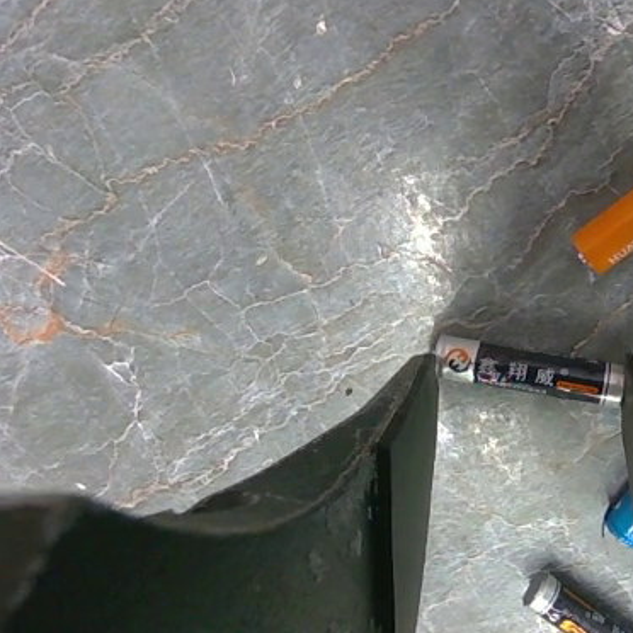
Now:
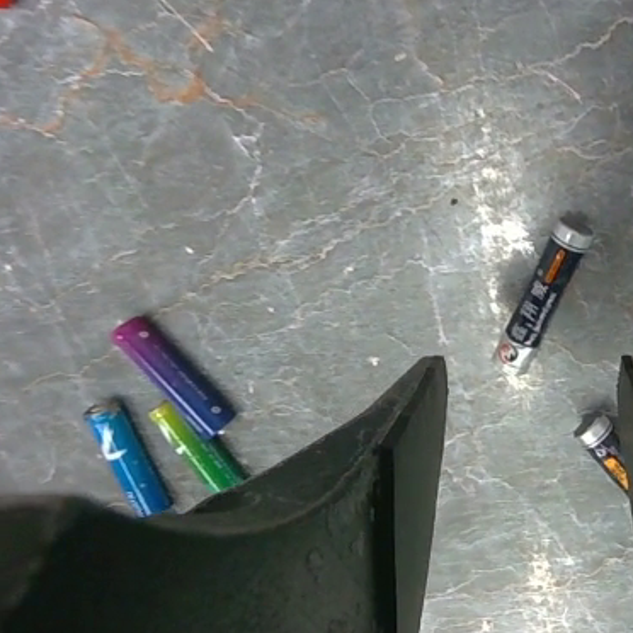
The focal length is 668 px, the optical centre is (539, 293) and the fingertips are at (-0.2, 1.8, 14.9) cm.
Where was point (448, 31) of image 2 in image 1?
[305, 228]
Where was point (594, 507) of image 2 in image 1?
out of view
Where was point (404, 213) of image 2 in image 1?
[300, 411]
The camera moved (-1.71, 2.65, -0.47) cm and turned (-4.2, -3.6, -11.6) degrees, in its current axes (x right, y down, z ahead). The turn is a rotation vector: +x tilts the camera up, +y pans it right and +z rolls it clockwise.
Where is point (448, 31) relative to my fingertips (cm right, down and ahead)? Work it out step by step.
In image 1: (305, 228)
Lens distortion: small
With the camera's turn undone = (305, 228) rotated by (4.2, 3.6, 11.6) degrees = (371, 139)
Shift in y = 139 - 31 = 108 px
Pixels from centre = 139 - 293 = -154 px
Depth = (focal length * move down - pixels from centre * move ahead) / shift = (668 * 2.65 - (-154) * (-0.47)) / 108 = (1770.2 - 72.38) / 108 = 1697.82 / 108 = 15.7 cm
Right of the camera = (x - centre x) * depth / focal length = (448 - 539) * 15.7 / 668 = -2.1 cm
Down from the camera = (y - centre y) * depth / focal length = (31 - 293) * 15.7 / 668 = -6.2 cm
Offset = (right, down, depth) - fingertips = (-2.1, -6.2, 15.7) - (-0.2, 1.8, 14.9) = (-1.9, -8.0, 0.8) cm
Between the fingers? no
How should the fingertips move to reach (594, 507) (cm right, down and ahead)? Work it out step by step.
In image 1: out of view, so can't triangulate
Depth: about 19.0 cm
Right of the camera = (x - centre x) * depth / focal length = (594 - 539) * 19.0 / 668 = 1.6 cm
Down from the camera = (y - centre y) * depth / focal length = (507 - 293) * 19.0 / 668 = 6.1 cm
Offset = (right, down, depth) - fingertips = (1.6, 6.1, 19.0) - (-0.2, 1.8, 14.9) = (1.8, 4.3, 4.1) cm
Between the fingers? no
